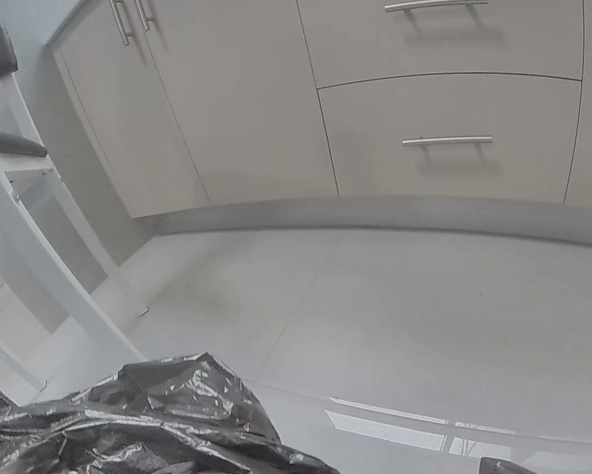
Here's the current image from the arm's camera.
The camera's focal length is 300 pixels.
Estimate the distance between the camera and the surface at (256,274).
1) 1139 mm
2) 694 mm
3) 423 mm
2
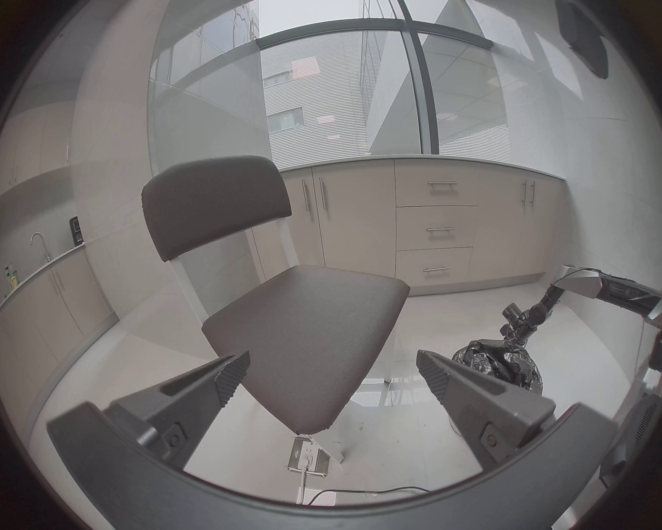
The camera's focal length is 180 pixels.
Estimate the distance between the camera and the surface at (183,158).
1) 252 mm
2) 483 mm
2
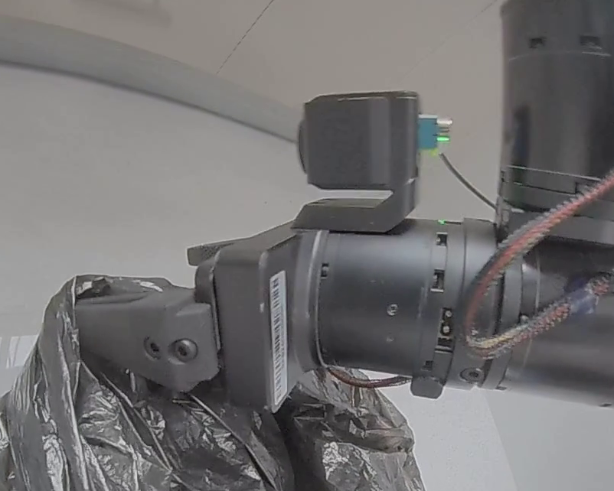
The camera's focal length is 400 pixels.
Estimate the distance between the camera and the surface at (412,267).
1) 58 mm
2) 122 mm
2
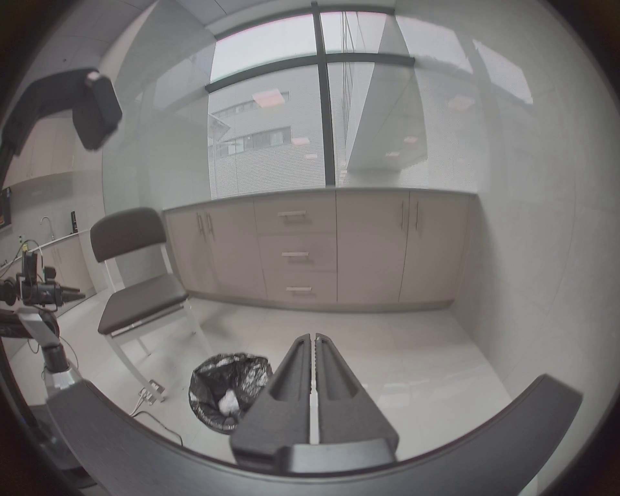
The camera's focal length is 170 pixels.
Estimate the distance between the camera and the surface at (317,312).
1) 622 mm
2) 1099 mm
2
